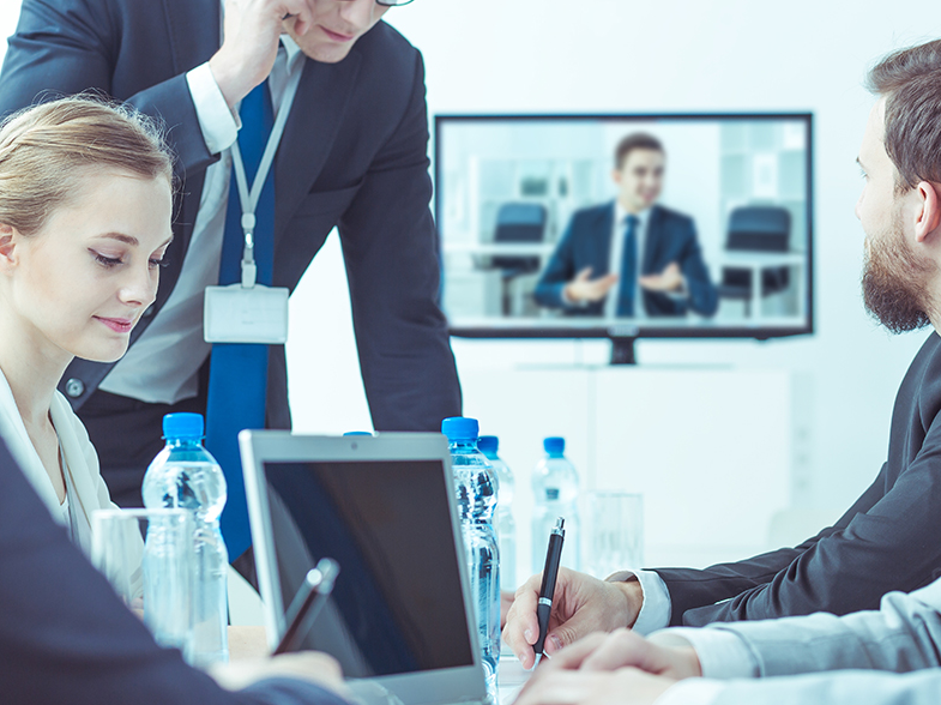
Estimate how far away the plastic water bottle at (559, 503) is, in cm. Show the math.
Edges: (561, 437), (561, 564)
Actual size ≈ 29.0 cm
Size in pixels = 564 - 437 = 127 px
Focal length ≈ 1280 px
Distance = focal length * actual size / size in pixels = 1280 * 29.0 / 127 = 292.3 cm
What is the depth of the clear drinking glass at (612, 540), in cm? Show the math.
Edges: (602, 491), (602, 579)
Actual size ≈ 16.6 cm
Size in pixels = 579 - 491 = 88 px
Distance = focal length * actual size / size in pixels = 1280 * 16.6 / 88 = 241.5 cm
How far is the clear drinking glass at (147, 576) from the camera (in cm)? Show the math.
Edges: (185, 510), (186, 660)
Actual size ≈ 14.3 cm
Size in pixels = sqrt((186 - 185)^2 + (660 - 510)^2) = 150 px
Distance = focal length * actual size / size in pixels = 1280 * 14.3 / 150 = 122.0 cm
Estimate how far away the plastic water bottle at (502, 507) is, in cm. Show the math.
Edges: (488, 435), (515, 591)
Actual size ≈ 26.9 cm
Size in pixels = sqrt((515 - 488)^2 + (591 - 435)^2) = 158 px
Distance = focal length * actual size / size in pixels = 1280 * 26.9 / 158 = 217.9 cm
